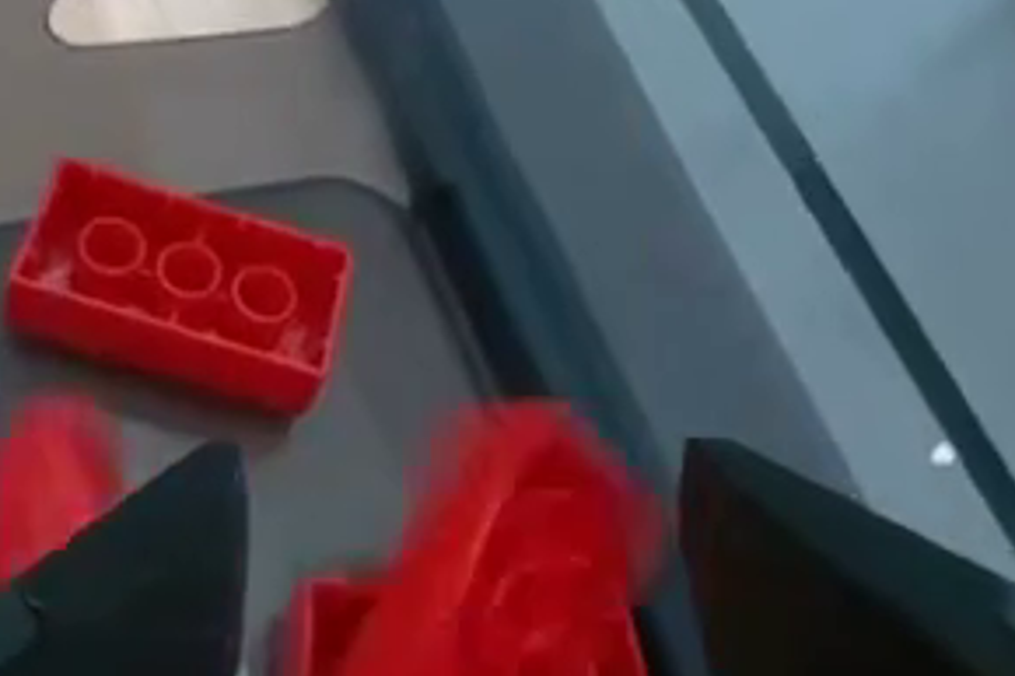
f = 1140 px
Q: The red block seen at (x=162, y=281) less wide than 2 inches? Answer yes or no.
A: Yes.
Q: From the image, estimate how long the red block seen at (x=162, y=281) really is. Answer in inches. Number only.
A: 2.4
